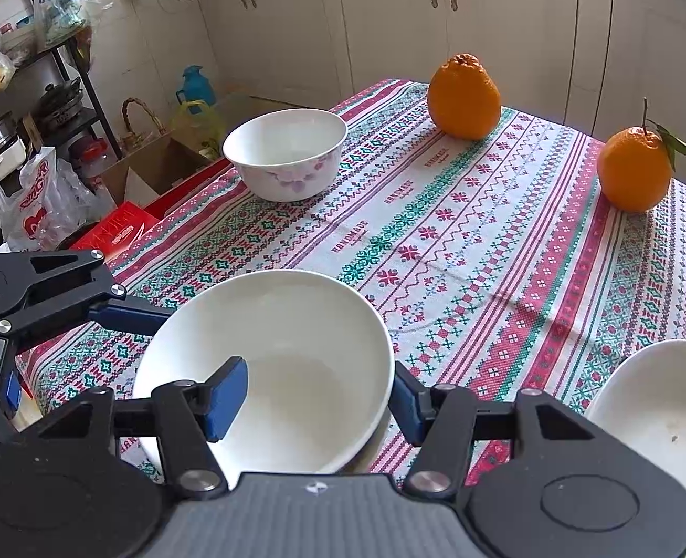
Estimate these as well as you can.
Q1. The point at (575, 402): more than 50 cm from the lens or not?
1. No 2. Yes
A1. 1

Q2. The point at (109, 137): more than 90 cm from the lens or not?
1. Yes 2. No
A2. 1

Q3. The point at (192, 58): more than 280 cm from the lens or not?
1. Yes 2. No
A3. 2

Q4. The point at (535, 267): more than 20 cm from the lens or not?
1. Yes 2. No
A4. 1

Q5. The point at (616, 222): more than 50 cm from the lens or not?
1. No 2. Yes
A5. 1

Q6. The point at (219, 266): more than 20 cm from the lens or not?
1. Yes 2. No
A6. 1

